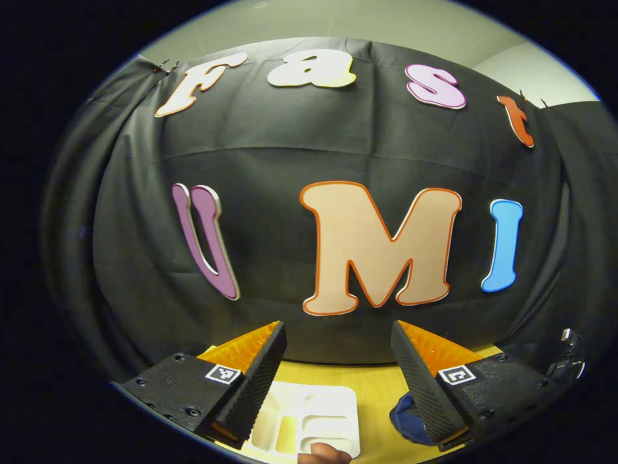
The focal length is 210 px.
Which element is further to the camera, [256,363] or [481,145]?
[481,145]

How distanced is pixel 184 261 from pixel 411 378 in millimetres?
461

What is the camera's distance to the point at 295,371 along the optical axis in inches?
17.28

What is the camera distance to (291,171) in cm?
32.7

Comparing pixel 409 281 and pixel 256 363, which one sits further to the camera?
pixel 409 281

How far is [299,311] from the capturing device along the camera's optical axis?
0.372 meters

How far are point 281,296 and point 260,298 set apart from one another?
0.148ft

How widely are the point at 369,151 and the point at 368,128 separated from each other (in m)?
0.047

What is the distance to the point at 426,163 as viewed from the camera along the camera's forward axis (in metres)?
0.303

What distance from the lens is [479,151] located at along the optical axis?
0.290 m

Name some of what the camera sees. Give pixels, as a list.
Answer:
- bookshelf (309, 419)
- schoolbag (407, 419)

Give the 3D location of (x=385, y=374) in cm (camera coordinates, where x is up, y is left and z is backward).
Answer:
(-43.4, -18.4, -39.8)

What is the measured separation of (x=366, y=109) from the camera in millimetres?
293

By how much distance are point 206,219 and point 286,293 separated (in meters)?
0.213

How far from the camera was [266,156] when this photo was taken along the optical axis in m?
0.330

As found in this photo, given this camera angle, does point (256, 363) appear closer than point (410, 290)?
Yes

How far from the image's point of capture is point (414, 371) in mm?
70

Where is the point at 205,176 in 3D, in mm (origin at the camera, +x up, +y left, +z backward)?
(117, 198, -342)
